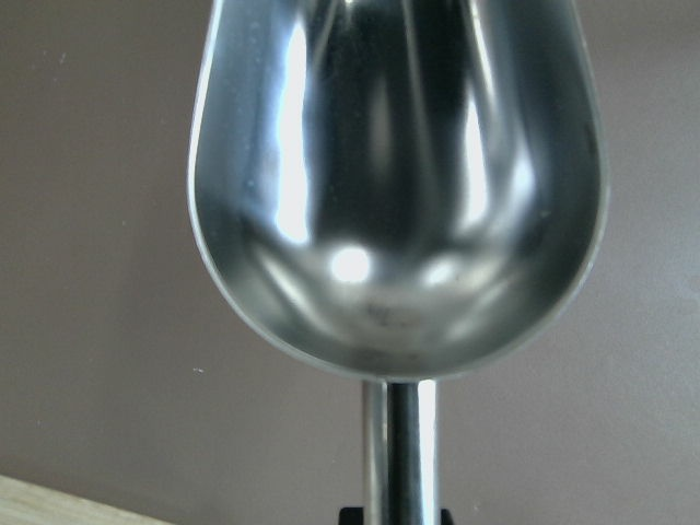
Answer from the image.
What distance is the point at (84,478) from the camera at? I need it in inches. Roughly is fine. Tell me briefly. The point at (84,478) is at a depth of 11 inches.
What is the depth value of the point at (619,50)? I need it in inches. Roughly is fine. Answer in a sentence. The range from the camera to the point at (619,50) is 12 inches.
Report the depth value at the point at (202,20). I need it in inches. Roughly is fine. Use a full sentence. The distance between the camera and the point at (202,20) comes out to 11 inches.
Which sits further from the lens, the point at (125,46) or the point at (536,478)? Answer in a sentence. For the point at (536,478) versus the point at (125,46), the deeper object is the point at (536,478).
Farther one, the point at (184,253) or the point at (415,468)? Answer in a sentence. Measured from the camera, the farther of the point at (184,253) and the point at (415,468) is the point at (184,253).
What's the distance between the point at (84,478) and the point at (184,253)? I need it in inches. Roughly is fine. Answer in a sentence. The straight-line distance between the point at (84,478) and the point at (184,253) is 5 inches.
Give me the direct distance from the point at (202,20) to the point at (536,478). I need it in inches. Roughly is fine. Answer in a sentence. As the crow flies, the point at (202,20) to the point at (536,478) is 13 inches.
